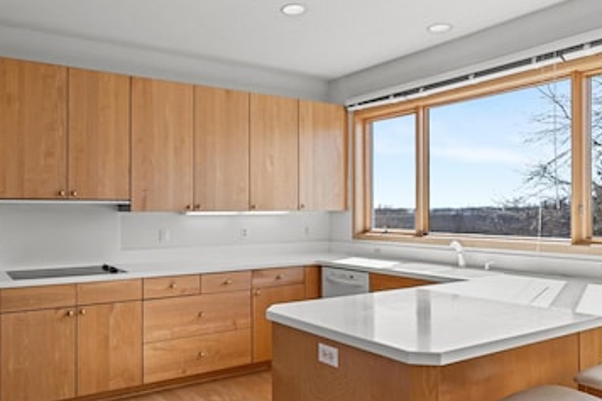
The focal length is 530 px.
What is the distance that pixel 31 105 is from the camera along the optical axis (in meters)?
3.33

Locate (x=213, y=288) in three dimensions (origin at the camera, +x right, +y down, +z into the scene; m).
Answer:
(-0.66, 0.66, 3.87)

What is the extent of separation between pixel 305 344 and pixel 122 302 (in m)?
1.88

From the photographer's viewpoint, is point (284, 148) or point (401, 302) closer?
point (401, 302)

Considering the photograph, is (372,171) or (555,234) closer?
(555,234)

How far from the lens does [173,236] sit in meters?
4.35

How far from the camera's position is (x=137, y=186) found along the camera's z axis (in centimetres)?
379

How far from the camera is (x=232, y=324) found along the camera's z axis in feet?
12.9

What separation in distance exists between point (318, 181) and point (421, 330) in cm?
317

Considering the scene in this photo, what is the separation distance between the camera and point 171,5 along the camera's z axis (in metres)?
3.32

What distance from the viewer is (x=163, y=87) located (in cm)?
393

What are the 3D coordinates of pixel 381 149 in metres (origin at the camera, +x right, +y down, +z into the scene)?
(0.74, -0.48, 5.08)

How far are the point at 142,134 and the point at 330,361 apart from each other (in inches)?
99.7

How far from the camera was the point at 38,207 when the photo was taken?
369 cm

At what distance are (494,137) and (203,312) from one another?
2527mm

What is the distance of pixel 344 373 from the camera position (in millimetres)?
1846

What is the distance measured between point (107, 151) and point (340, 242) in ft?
8.24

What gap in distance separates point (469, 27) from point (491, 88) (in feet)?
1.54

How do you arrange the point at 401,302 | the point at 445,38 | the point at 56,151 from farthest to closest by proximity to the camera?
the point at 445,38
the point at 56,151
the point at 401,302

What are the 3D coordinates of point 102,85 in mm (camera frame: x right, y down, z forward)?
(-1404, -807, 3627)

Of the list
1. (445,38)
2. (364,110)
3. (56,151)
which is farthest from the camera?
(364,110)

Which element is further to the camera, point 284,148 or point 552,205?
point 284,148

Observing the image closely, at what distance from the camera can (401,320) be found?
2.00 m
